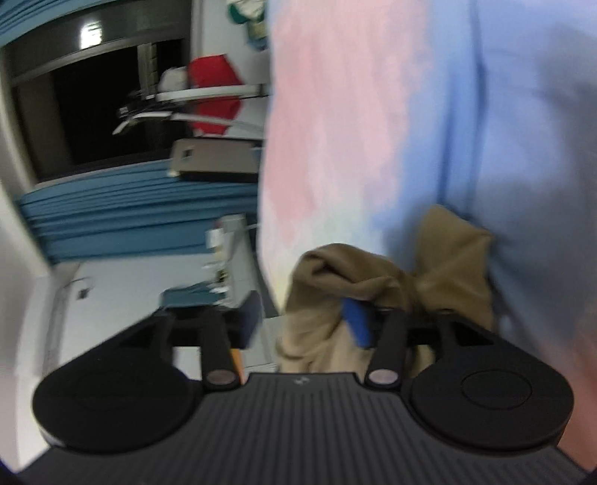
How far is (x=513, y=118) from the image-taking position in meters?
0.09

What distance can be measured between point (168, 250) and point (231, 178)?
4.926 ft

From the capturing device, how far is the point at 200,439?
40 millimetres

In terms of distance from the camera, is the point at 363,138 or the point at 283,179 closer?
the point at 363,138

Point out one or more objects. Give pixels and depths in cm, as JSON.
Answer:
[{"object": "bedspread", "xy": [466, 123], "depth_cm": 11.1}]

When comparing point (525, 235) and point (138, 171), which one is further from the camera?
point (138, 171)

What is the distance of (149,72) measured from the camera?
154.9 cm

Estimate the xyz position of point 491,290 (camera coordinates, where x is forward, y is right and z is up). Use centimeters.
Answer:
(10.5, 8.7, -2.6)

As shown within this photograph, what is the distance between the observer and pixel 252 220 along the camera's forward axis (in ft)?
7.11

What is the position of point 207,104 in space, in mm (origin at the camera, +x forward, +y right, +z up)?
(1124, -438, 595)

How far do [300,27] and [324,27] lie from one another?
0.249 feet

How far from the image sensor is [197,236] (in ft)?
7.13

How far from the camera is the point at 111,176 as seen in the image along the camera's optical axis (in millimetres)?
1579

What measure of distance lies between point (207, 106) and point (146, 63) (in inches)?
39.17

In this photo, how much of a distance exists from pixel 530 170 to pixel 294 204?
37.0 centimetres

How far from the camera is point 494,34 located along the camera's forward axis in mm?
79

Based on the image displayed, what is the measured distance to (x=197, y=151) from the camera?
110.3cm

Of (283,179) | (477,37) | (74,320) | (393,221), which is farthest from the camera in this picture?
(74,320)
